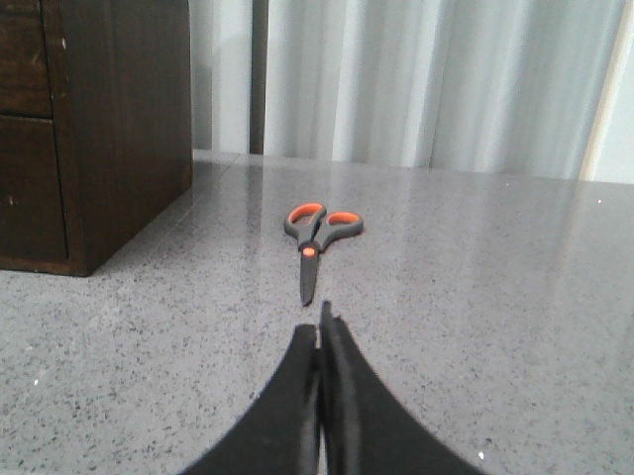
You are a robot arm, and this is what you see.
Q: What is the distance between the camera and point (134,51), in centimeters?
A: Somewhere near 39.9 centimeters.
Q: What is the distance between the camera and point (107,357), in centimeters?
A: Somewhere near 27.7 centimeters.
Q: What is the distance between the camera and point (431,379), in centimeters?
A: Somewhere near 27.9 centimeters.
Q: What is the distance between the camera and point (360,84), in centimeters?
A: Somewhere near 74.3 centimeters.
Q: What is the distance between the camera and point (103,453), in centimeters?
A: Somewhere near 21.5 centimeters.
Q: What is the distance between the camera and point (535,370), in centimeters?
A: Somewhere near 29.6 centimeters.
